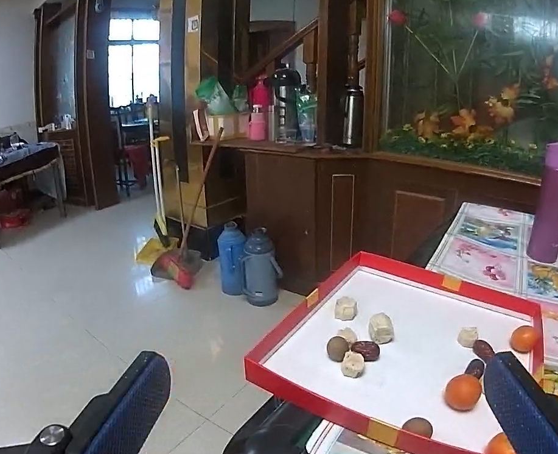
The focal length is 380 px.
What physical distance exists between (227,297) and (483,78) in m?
1.63

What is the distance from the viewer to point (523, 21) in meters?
1.13

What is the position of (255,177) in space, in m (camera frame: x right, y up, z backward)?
(-0.119, 0.251, -1.887)

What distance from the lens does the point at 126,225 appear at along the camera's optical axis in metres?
3.05

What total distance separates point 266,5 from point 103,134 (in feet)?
10.13

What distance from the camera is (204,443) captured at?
108.7 cm

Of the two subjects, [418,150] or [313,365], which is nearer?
[313,365]

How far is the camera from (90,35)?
2964mm

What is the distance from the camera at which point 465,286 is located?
0.44 metres

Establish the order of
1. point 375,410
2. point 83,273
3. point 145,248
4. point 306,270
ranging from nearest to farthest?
point 375,410, point 306,270, point 83,273, point 145,248

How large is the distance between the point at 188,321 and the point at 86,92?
2.67 metres

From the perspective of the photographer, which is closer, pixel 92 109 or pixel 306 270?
pixel 306 270

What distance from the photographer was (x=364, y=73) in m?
1.66

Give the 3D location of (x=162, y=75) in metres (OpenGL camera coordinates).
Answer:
(-0.774, 0.978, -2.223)

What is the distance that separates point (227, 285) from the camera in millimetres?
1967

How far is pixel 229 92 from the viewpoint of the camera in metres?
2.20

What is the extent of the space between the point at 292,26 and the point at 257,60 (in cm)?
341.9

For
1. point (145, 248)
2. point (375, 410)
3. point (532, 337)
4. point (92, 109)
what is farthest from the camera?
point (92, 109)

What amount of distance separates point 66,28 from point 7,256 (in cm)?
266.0

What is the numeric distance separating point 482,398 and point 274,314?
1.55 metres

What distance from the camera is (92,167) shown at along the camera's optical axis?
3409 mm

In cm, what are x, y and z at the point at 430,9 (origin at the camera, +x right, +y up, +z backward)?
(62.9, 97.0, -135.3)

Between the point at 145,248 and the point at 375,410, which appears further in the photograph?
the point at 145,248
